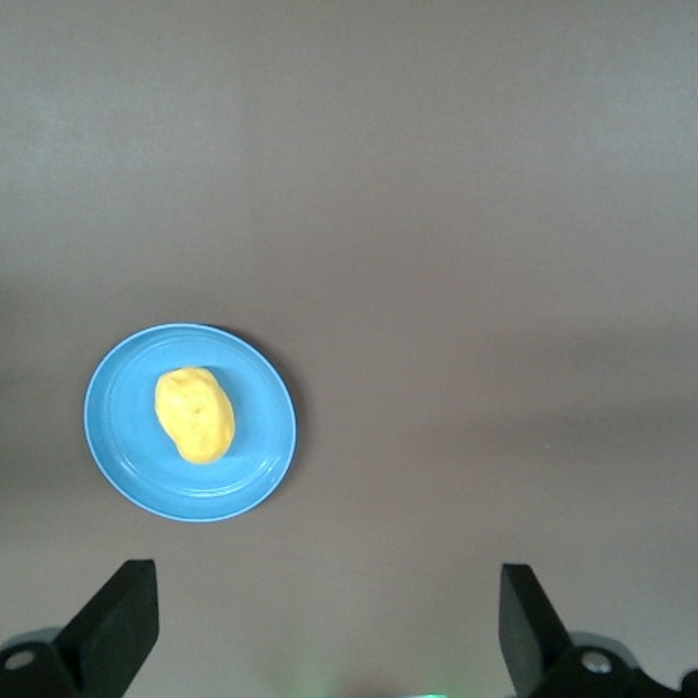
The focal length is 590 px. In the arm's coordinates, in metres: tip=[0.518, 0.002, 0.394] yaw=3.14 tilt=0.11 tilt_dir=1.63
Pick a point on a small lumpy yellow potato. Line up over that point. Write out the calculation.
Small lumpy yellow potato: at (193, 407)
Where the gripper would land: (353, 331)
Error right in the image ≈ -0.140 m
Error up in the image ≈ -0.057 m
Image right, in the arm's axes = (cos(yaw), sin(yaw)) = (cos(3.14), sin(3.14)) = (-1.000, 0.002)
Image up, in the arm's axes = (-sin(yaw), cos(yaw)) = (-0.002, -1.000)
Move = error right × image right + error up × image up = -0.140 × (-1.000, 0.002) + (-0.057) × (-0.002, -1.000) = (0.140, 0.057) m
Goal = tip + move = (0.518, 0.002) + (0.140, 0.057) = (0.658, 0.059) m
Distance to move = √(0.140² + 0.057²) = 0.151 m
Lined up already (within 0.02 m)? 0.151 ≥ 0.02, so no
